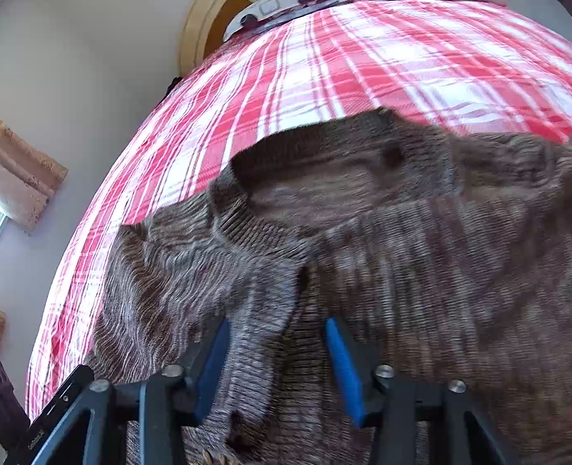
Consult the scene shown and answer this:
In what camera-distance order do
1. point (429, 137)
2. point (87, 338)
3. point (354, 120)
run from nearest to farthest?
point (429, 137) < point (354, 120) < point (87, 338)

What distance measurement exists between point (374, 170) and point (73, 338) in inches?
16.81

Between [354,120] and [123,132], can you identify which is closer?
[354,120]

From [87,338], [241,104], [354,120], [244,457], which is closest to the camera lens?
[244,457]

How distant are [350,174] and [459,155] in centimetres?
7.8

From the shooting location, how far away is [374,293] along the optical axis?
0.366 feet

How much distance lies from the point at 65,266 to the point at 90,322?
0.31m

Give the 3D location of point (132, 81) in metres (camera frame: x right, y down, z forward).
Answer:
(-1.119, -1.173, 1.399)

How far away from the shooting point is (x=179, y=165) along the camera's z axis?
317 millimetres

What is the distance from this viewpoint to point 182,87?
0.81 m

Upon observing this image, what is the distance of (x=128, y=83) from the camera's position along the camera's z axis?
1.41m

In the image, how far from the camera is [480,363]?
7.3 cm

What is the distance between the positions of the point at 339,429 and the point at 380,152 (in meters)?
0.17

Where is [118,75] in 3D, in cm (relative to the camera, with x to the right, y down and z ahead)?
(-123.9, -123.9, 133.8)

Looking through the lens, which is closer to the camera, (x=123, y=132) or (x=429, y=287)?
(x=429, y=287)

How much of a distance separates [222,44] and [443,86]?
148.9cm

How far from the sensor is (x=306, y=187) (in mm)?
183

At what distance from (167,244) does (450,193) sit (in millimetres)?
216

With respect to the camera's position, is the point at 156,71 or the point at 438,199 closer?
the point at 438,199

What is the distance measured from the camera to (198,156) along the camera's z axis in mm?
301

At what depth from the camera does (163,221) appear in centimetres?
23.3

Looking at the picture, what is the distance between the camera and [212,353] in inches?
3.28

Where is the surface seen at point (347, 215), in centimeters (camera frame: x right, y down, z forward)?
(3.8, -1.1, 15.3)
